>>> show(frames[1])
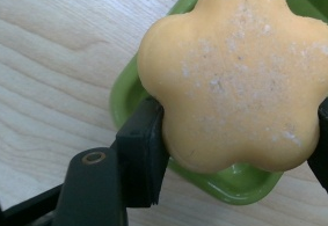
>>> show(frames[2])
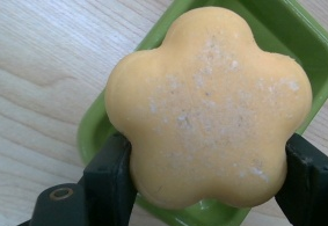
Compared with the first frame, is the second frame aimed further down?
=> No.
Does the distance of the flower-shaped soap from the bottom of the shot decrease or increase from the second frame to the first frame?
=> Increase.
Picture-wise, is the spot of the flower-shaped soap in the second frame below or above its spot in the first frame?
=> Below.
